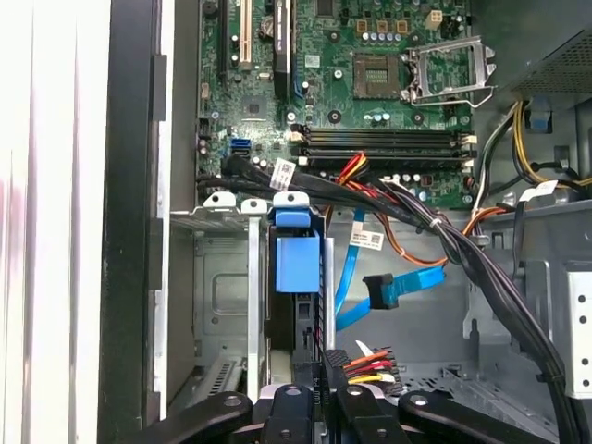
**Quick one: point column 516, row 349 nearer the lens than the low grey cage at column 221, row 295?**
Yes.

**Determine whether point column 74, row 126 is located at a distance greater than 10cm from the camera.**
Yes.

